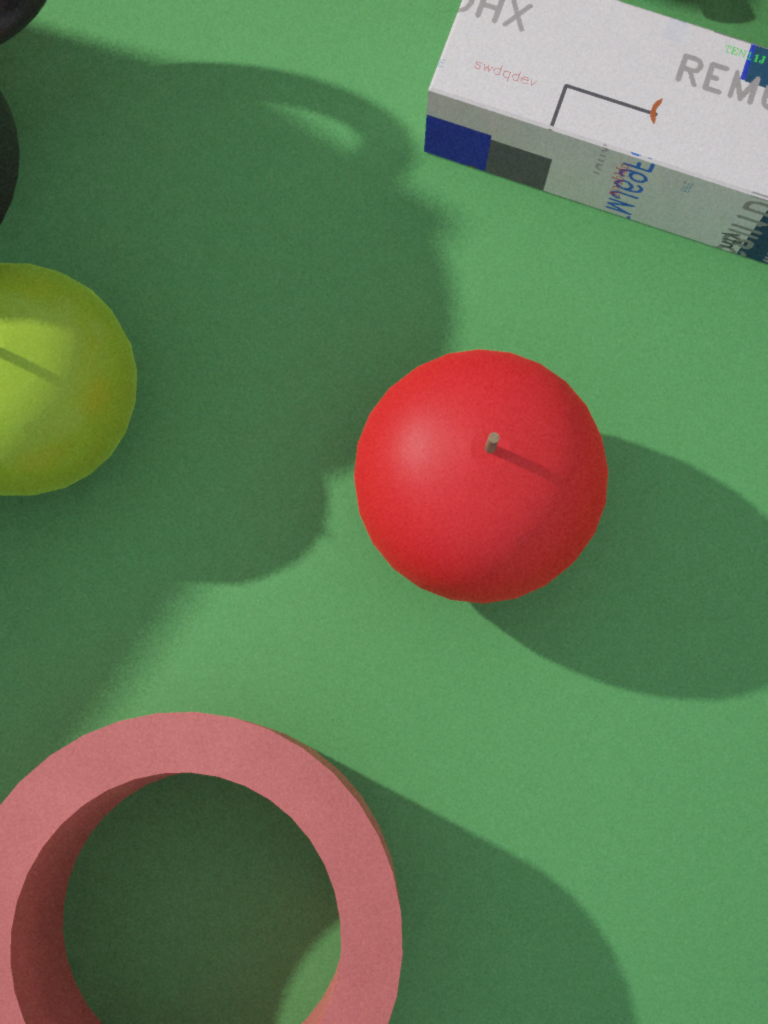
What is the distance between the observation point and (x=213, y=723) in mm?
294

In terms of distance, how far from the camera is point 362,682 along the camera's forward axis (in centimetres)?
34.3

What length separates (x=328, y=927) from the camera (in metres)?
0.33

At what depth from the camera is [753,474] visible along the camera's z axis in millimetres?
355

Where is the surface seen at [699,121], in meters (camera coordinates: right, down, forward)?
(0.086, -0.106, 0.337)

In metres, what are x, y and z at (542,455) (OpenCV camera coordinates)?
(0.038, -0.013, 0.295)

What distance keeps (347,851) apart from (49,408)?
12.9cm

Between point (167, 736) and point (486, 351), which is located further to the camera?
point (486, 351)

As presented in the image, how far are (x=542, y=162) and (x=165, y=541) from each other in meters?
0.15

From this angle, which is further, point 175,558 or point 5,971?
point 175,558

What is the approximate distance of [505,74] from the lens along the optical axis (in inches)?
13.35

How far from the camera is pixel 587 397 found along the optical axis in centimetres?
35.9

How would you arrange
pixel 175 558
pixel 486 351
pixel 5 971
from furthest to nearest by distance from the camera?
pixel 175 558, pixel 486 351, pixel 5 971

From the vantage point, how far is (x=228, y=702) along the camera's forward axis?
342mm

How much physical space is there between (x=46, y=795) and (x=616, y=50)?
0.25 metres

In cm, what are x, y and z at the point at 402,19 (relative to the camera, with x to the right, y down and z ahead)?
(0.6, -15.2, 38.3)

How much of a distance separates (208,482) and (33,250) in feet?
0.29

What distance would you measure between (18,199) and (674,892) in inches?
10.79

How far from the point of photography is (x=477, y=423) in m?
0.30

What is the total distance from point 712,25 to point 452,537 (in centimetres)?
19.8

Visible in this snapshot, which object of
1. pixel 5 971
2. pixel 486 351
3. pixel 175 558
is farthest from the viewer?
pixel 175 558

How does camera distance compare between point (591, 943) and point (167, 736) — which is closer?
point (167, 736)

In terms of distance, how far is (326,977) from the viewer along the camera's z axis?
1.077 feet
